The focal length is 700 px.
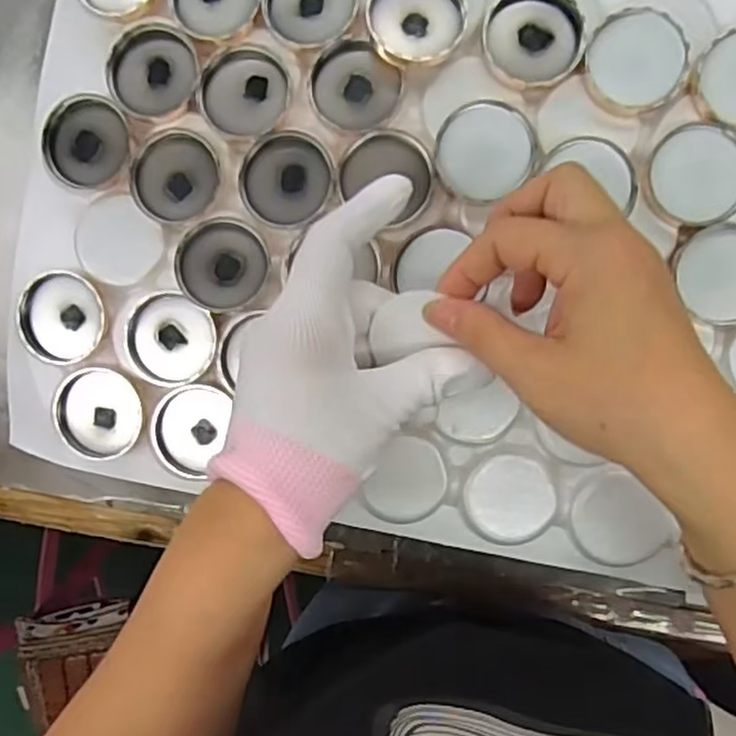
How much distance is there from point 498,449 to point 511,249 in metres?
0.14

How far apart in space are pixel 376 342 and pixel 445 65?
6.10 inches

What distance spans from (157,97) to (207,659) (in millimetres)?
279

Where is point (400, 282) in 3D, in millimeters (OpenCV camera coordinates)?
(16, -43, 358)

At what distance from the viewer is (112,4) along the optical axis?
0.37 m

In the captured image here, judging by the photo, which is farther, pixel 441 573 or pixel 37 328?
pixel 441 573

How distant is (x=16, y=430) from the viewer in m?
0.41

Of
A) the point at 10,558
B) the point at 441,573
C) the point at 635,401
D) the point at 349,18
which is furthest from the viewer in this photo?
the point at 10,558

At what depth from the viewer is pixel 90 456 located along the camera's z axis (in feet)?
1.22

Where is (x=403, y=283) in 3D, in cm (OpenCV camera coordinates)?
(1.7, -4.2, 35.8)

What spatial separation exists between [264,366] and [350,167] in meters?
0.13

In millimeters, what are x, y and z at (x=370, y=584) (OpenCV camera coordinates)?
(2, 192, 617)

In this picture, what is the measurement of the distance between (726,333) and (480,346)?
0.16m

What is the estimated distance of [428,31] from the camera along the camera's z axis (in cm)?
35.6

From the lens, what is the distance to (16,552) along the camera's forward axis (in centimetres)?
115.9

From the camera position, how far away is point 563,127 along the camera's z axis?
0.36 meters

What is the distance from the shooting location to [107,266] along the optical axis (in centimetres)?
37.2

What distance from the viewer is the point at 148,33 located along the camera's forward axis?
0.36 meters

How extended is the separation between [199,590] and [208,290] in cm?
15.6

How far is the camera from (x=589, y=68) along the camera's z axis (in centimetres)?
35.4

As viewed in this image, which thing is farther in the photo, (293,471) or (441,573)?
(441,573)

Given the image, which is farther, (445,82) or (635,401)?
(445,82)

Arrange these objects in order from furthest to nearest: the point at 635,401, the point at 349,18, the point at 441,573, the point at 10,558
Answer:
the point at 10,558 → the point at 441,573 → the point at 349,18 → the point at 635,401
